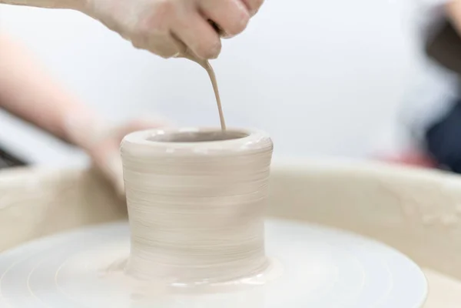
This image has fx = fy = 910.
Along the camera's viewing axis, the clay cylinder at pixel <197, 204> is 71 centimeters out.
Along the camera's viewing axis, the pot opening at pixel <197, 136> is 79 centimeters out.
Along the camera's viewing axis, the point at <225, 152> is 71 centimeters out.
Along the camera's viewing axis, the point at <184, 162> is 71 centimeters out.
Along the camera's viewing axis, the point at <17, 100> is 108 centimeters out.
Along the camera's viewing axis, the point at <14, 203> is 90 centimeters out.
